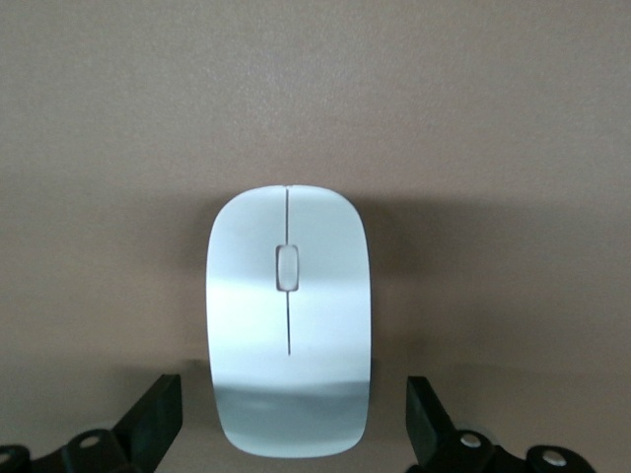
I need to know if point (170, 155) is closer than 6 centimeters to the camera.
No
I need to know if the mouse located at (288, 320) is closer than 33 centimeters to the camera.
Yes
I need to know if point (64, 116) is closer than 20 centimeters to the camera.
Yes
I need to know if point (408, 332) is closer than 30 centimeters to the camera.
Yes
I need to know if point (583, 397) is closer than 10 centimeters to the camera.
No
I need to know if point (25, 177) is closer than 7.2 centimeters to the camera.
No
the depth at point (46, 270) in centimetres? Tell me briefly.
Looks like 15.0 centimeters.
